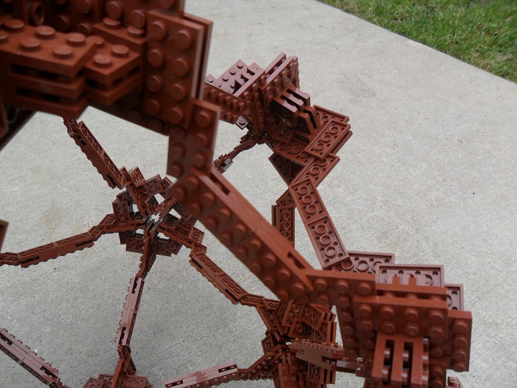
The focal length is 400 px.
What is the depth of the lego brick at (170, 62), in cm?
12.2
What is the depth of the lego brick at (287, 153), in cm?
28.2
